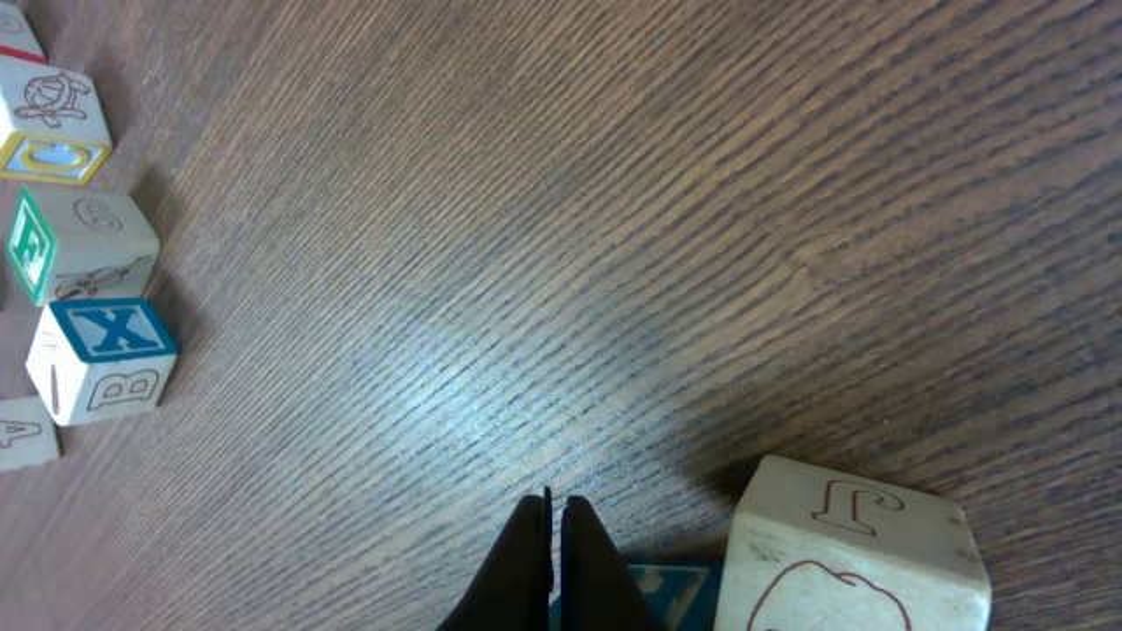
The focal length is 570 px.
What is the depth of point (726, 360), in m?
0.11
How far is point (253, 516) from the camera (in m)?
0.18
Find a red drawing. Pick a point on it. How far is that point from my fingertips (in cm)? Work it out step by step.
Where the fingertips would meet: at (554, 523), depth ≈ 9.5 cm
Red drawing: at (816, 595), depth ≈ 7.4 cm
Forward = object depth − fingertip depth = 7.4 − 9.5 = -2.1 cm
Right of the fingertips ≈ 3.4 cm
Down from the fingertips ≈ 0.2 cm
Total distance = √(forward² + right² + down²) = √((-2.1)² + 3.4² + 0.2²) = 4.0 cm
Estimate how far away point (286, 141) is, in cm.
16.3
